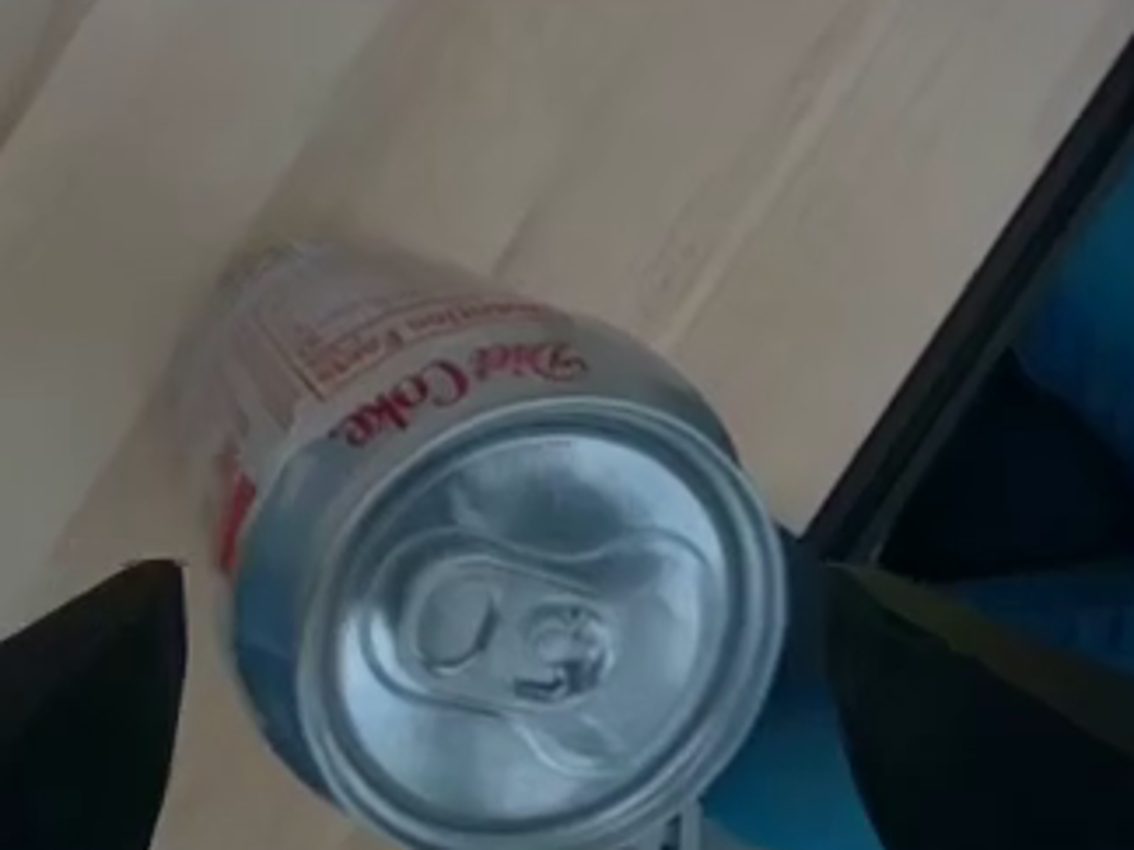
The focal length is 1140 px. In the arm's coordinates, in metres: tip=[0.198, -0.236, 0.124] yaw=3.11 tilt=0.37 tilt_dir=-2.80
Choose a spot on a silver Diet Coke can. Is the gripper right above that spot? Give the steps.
Silver Diet Coke can: at (498, 550)
Going straight down, the gripper lands at: (493, 591)
Gap right in the image: about 0.001 m
Gap up in the image: about 0.004 m
Image right, in the arm's axes = (cos(yaw), sin(yaw)) = (cos(3.11), sin(3.11)) = (-1.000, 0.032)
Image up, in the arm's axes = (-sin(yaw), cos(yaw)) = (-0.032, -1.000)
Move = gap right * image right + gap up * image up = 0.001 * (-1.000, 0.032) + 0.004 * (-0.032, -1.000) = (-0.001, -0.004) m
Goal = tip + move = (0.198, -0.236) + (-0.001, -0.004) = (0.197, -0.240) m
Length of the move = sqrt((-0.001)^2 + (-0.004)^2) = 0.004 m
Lined up (within 0.02 m)? 0.004 < 0.02, so yes
